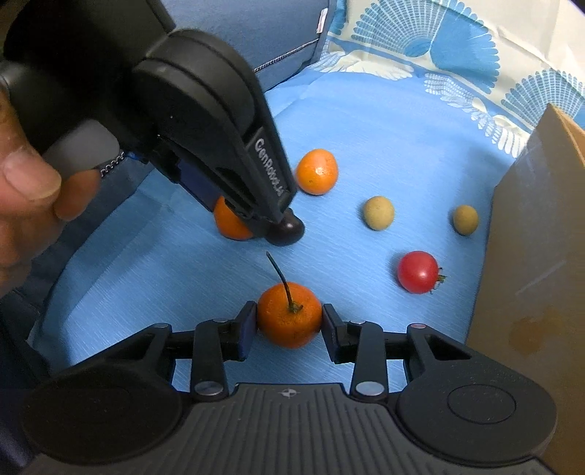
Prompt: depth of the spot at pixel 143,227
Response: 21.7 cm

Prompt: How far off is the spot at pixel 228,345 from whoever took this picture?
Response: 9.2 cm

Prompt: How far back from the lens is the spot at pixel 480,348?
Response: 14.7 cm

